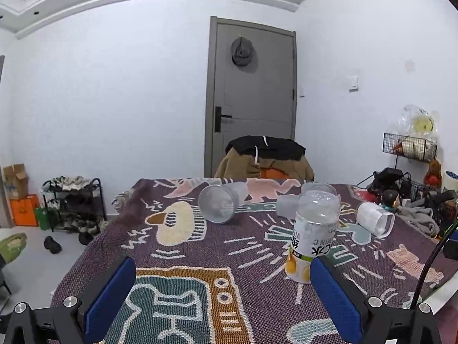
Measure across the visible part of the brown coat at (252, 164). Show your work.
True size ~ 57.1 cm
Endpoints: (220, 162), (311, 168)
Apparent size = sqrt((311 - 220)**2 + (168 - 162)**2) = 91 px
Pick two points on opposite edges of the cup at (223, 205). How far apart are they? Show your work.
True size ~ 8.2 cm
Endpoints: (221, 185), (226, 222)
Apparent size = sqrt((226 - 221)**2 + (222 - 185)**2) = 37 px
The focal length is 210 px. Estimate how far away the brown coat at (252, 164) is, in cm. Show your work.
Depth = focal length * true size / apparent size = 210 * 57.1 / 91 = 131.8 cm
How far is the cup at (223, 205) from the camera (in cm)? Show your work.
Depth = focal length * true size / apparent size = 210 * 8.2 / 37 = 46.5 cm
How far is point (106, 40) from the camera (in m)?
1.34
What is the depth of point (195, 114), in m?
1.76
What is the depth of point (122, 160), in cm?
176.6
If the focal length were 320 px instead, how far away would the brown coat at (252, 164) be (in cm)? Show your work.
Depth = focal length * true size / apparent size = 320 * 57.1 / 91 = 200.8 cm
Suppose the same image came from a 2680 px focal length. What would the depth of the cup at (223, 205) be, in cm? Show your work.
Depth = focal length * true size / apparent size = 2680 * 8.2 / 37 = 593.9 cm
